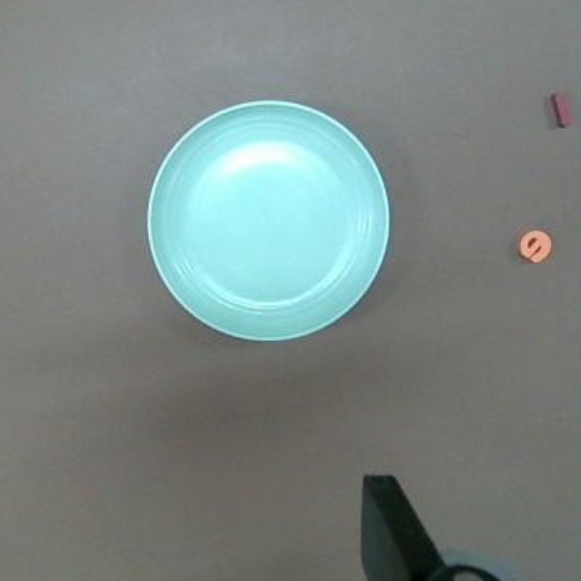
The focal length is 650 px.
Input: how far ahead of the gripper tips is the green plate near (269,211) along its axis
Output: It's 39 cm.
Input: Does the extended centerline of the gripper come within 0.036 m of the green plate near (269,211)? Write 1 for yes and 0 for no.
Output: 0
